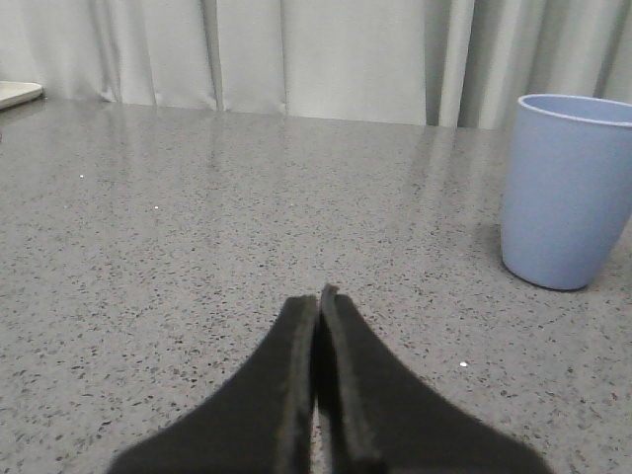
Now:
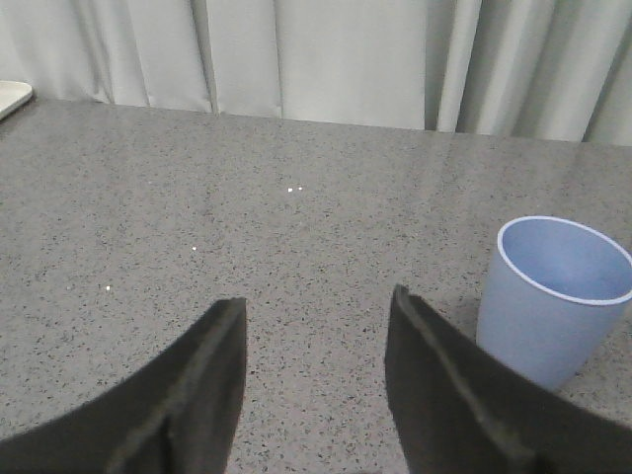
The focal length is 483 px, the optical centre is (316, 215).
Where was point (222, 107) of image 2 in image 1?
[228, 104]
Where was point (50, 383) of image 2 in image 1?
[40, 272]
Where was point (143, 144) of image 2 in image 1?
[149, 127]
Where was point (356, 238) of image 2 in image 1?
[367, 187]
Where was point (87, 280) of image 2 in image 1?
[86, 206]
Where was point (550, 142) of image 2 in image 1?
hidden
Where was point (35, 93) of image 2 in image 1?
[44, 92]
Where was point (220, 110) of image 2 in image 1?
[226, 107]
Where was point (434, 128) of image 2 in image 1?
[435, 124]
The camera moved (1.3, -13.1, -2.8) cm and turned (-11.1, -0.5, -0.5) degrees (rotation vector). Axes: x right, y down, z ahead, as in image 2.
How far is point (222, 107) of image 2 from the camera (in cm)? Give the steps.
In image 1: (228, 104)
Lens distortion: small
Without the rotation = (228, 104) rotated by (11.1, 0.5, 0.5) degrees = (228, -1)
Parallax in y = -1 - 107 = -108 px
Pixels from centre = -1 - 215 = -216 px
Depth = (focal length * move down - pixels from centre * move ahead) / parallax = (483 * (-13.1) - (-216) * (-2.8)) / (-108) = (-6327.3 - 604.8) / (-108) = -6932.1 / (-108) = 64.2 cm
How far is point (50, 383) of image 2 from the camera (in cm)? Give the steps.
In image 1: (40, 272)
Lens distortion: small
Without the rotation = (40, 272) rotated by (11.1, 0.5, 0.5) degrees = (46, 176)
Parallax in y = 176 - 383 = -207 px
Pixels from centre = 176 - 215 = -39 px
Depth = (focal length * move down - pixels from centre * move ahead) / parallax = (483 * (-13.1) - (-39) * (-2.8)) / (-207) = (-6327.3 - 109.2) / (-207) = -6436.5 / (-207) = 31.1 cm
